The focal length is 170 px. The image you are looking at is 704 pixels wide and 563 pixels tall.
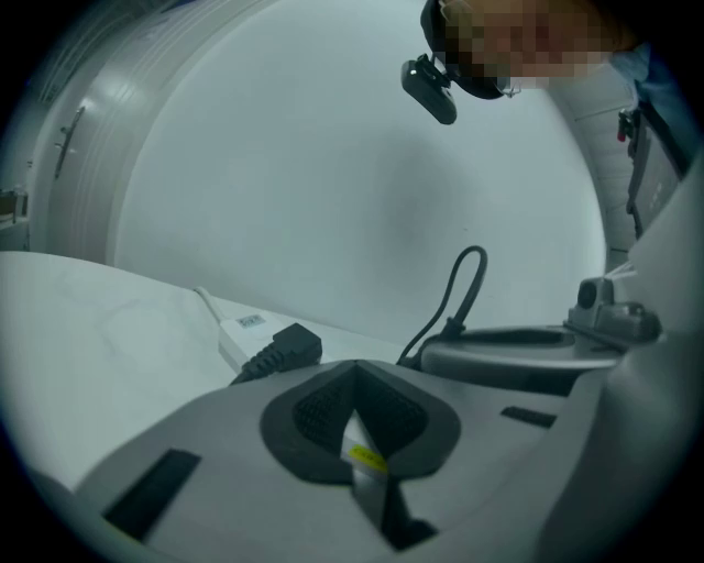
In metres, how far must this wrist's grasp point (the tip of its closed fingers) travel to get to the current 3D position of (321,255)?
0.190

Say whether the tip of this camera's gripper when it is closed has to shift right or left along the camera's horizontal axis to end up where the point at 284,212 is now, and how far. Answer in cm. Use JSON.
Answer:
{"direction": "left", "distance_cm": 11.9}

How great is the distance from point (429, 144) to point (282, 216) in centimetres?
26.9

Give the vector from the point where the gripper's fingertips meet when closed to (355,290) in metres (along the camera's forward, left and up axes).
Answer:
(0.170, 0.004, 0.035)

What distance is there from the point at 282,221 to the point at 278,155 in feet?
0.364

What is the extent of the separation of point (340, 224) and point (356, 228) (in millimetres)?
26

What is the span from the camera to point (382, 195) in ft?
0.785

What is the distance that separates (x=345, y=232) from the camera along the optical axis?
0.836 ft

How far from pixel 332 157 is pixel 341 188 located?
0.173 feet

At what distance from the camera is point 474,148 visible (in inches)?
8.58

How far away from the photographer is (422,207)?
240 millimetres

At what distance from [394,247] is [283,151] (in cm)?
24.2

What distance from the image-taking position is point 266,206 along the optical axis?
241mm

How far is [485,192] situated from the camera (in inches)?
9.40

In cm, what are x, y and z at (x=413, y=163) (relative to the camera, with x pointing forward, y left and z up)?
(22.3, -9.4, 18.5)

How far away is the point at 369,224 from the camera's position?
25.1cm

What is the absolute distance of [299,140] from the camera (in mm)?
212

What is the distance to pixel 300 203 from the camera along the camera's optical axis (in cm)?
24.2

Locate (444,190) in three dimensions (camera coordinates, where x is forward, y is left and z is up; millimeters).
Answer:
(232, -148, 145)

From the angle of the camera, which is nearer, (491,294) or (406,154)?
(406,154)

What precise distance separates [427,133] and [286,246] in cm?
30.2

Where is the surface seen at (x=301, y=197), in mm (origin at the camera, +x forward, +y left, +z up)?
(239, 81, 130)

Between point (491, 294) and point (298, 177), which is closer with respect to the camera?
point (298, 177)
